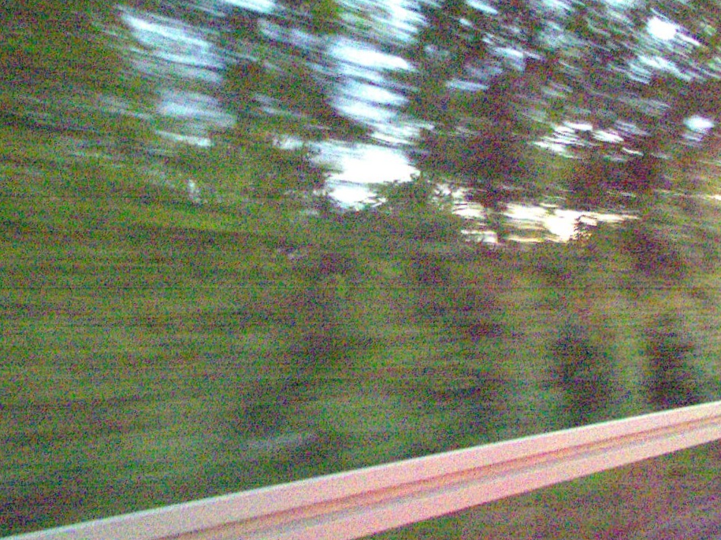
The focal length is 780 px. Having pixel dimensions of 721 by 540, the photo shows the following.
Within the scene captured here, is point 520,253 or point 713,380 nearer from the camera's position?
point 520,253

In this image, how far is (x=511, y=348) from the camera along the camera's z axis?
27.4 feet

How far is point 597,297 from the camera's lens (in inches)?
424

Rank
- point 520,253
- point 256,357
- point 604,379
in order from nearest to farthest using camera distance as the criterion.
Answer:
point 256,357, point 520,253, point 604,379

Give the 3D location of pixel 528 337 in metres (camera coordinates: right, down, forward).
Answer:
(1.84, 0.73, 9.03)

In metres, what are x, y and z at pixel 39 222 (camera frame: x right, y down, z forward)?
(-2.10, -0.30, 4.90)

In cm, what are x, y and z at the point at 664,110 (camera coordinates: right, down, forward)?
(526, -267, 1464)

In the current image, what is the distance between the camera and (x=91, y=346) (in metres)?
4.73

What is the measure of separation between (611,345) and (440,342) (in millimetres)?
2950

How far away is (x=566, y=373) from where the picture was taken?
9.93 m

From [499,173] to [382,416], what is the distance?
9.70 feet

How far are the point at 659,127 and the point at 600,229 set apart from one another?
183 inches

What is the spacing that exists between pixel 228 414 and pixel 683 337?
7.58 meters

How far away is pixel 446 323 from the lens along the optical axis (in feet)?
29.2

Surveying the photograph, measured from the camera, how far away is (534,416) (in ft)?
33.4

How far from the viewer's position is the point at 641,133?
14.0m

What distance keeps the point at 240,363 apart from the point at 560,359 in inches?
202

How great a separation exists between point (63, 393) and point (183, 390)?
1.06m

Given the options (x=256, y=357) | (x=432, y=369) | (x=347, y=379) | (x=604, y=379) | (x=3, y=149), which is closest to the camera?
(x=3, y=149)

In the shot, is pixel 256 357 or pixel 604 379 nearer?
pixel 256 357

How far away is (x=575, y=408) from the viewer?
393 inches

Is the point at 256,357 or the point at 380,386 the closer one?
the point at 256,357

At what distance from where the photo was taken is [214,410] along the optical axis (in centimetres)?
634
